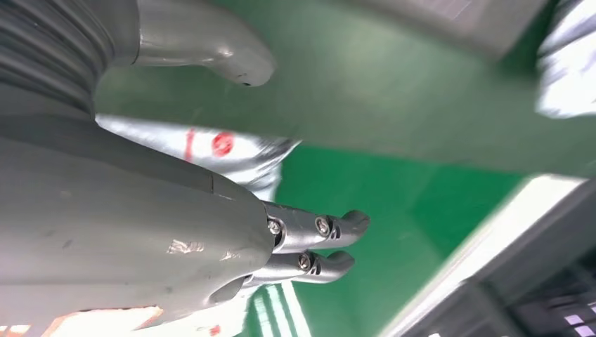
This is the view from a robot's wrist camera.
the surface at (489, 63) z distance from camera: 26.8 cm
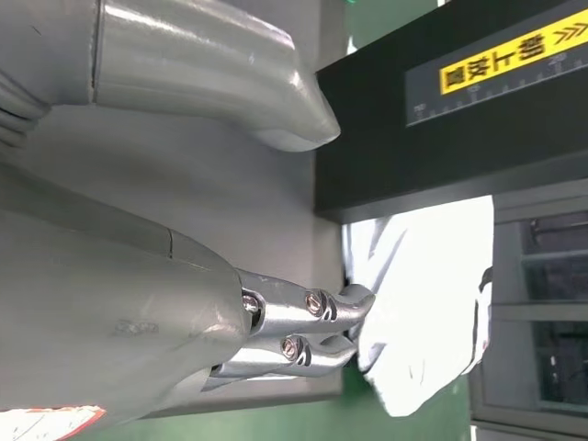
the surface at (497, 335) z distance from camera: 270.6 cm
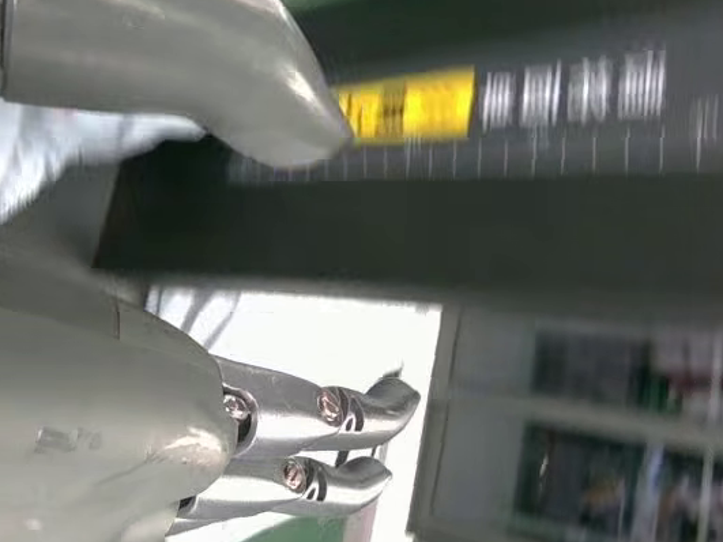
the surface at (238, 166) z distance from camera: 29.0 cm
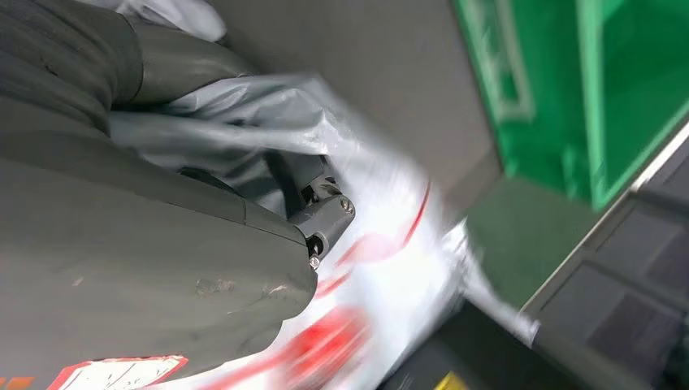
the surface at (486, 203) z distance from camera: 41.5 cm
